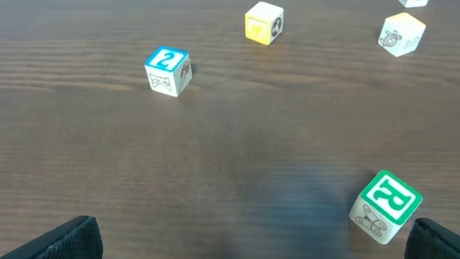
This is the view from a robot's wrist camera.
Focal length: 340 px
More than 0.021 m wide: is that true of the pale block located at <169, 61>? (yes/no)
yes
